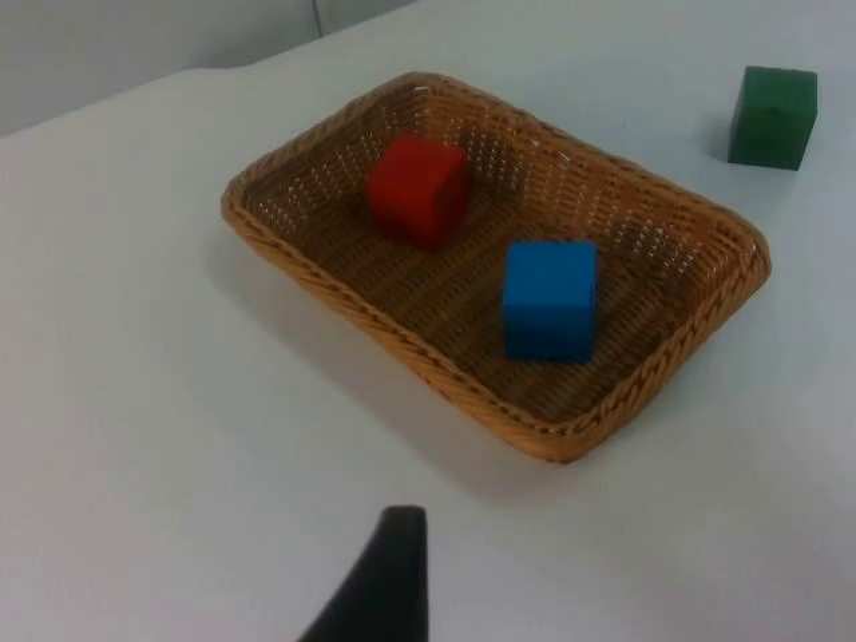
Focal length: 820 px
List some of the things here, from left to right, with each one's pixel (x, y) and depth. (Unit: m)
1. red cube: [417, 191]; 0.514 m
2. blue cube: [550, 288]; 0.451 m
3. brown wicker basket: [677, 264]; 0.504 m
4. green cube: [775, 117]; 0.560 m

